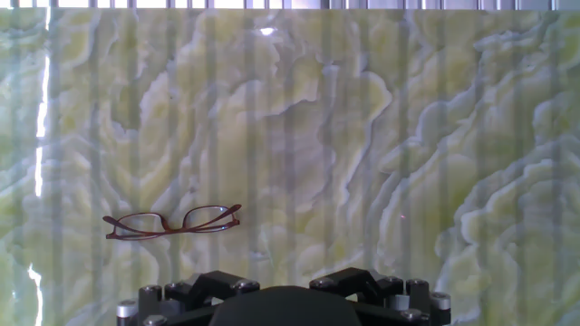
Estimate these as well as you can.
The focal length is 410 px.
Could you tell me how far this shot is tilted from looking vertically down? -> 1°.
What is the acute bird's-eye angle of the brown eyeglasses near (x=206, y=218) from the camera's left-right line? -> 6°.
